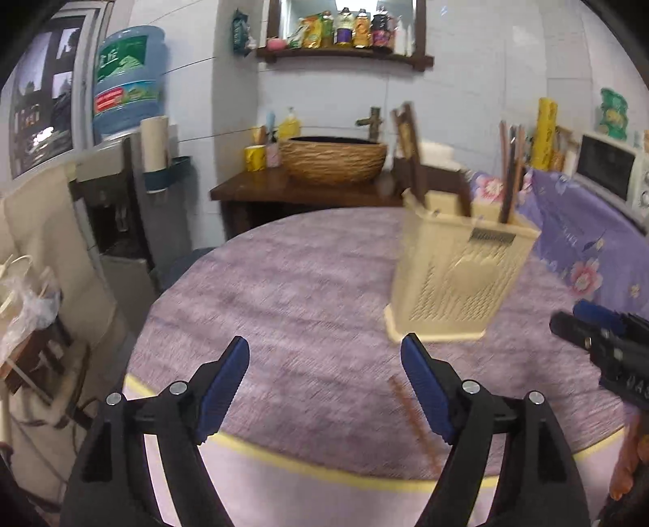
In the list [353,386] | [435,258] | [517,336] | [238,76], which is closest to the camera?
[435,258]

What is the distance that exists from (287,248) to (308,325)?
0.183 meters

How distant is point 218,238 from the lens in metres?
0.928

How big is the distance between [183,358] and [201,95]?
0.834 metres

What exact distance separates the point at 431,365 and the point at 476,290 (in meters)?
0.179

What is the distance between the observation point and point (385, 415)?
7.73 inches

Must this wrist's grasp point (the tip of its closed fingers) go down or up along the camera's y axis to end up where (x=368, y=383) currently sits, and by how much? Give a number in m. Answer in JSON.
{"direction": "down", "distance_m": 0.075}

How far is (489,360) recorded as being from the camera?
0.239m

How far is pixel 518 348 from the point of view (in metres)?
0.248

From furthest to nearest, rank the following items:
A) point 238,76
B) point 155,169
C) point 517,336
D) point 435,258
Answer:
point 238,76 > point 155,169 > point 517,336 > point 435,258

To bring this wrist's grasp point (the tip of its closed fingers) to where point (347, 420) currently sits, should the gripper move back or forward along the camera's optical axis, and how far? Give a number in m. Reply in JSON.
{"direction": "forward", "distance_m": 0.062}

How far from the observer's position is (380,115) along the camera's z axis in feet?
3.072

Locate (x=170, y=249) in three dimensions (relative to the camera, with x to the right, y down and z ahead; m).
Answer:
(-0.584, -0.086, 0.804)

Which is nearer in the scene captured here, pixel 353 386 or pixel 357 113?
pixel 353 386

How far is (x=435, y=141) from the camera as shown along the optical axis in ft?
3.161

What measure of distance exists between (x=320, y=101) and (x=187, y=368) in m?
1.128

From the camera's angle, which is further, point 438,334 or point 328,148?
point 328,148

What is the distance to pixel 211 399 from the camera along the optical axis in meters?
0.071

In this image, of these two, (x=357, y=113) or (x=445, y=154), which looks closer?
(x=445, y=154)

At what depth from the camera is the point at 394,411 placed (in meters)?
0.199

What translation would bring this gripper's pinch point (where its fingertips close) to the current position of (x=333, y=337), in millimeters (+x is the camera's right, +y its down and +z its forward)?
(9, 39, 144)

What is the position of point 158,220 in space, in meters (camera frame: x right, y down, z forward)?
(-0.575, -0.178, 0.708)

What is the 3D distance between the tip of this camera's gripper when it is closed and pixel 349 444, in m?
0.122

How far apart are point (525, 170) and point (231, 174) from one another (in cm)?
131.2

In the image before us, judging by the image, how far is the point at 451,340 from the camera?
0.876 feet

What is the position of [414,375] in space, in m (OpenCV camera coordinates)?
(0.039, 0.045, 0.097)

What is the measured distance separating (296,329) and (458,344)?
196 mm
